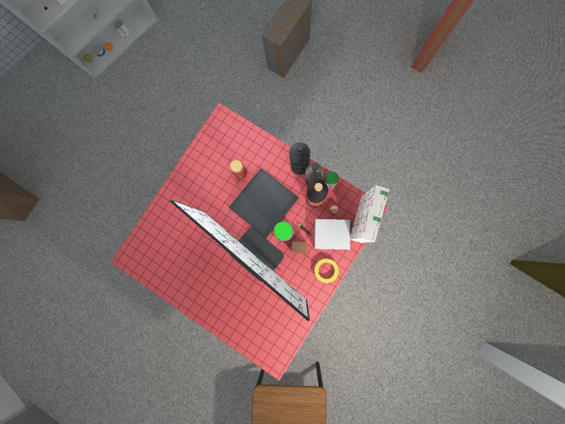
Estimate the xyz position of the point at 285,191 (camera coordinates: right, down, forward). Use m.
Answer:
(0.015, -0.100, 1.576)

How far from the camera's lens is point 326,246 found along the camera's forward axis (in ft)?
4.889

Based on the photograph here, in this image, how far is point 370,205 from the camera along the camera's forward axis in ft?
4.105

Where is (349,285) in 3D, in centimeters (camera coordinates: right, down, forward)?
(49.9, 54.6, 242.0)

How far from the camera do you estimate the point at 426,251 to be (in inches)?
95.12

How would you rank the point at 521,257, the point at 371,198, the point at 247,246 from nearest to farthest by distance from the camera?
the point at 371,198 < the point at 247,246 < the point at 521,257

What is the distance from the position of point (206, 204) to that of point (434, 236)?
1.727 meters

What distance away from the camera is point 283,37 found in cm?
219.0

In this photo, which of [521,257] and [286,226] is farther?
[521,257]

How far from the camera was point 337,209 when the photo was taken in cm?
153.4

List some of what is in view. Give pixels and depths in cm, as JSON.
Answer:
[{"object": "bottle", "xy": [299, 157], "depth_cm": 132.8}, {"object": "jar", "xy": [331, 179], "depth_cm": 143.4}]

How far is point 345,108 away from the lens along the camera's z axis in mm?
2557

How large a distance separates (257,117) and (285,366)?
5.997 ft

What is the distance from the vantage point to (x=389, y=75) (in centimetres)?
256.5

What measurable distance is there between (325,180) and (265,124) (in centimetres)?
129.3

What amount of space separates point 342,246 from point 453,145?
5.178 ft

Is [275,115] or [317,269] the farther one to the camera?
[275,115]

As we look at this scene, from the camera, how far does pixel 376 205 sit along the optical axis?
124.9 centimetres
